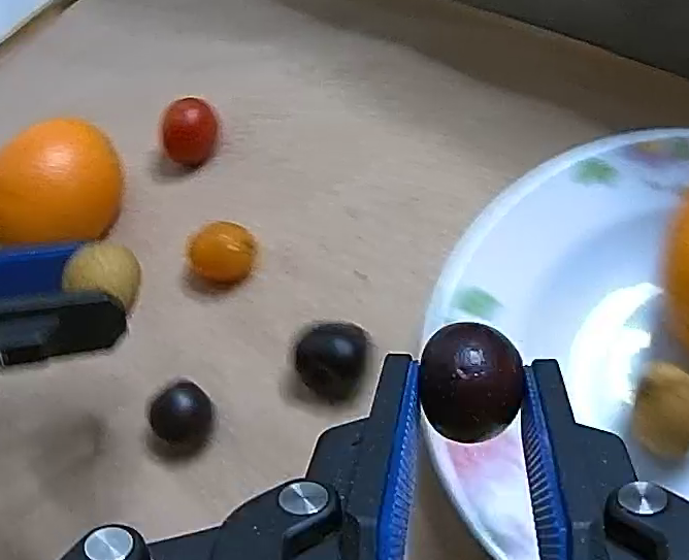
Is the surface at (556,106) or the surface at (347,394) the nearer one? Comparing the surface at (556,106) and the surface at (347,394), the smaller distance from the camera belongs to the surface at (347,394).
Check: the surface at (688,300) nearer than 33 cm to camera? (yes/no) Yes.
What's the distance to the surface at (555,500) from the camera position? The distance from the camera to the surface at (555,500) comes out to 8.1 cm.
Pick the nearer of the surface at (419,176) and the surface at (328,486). Of the surface at (328,486) and the surface at (419,176), the one nearer the lens is the surface at (328,486).
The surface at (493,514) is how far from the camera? Along the camera's viewing axis, the surface at (493,514) is 15.6 cm out.
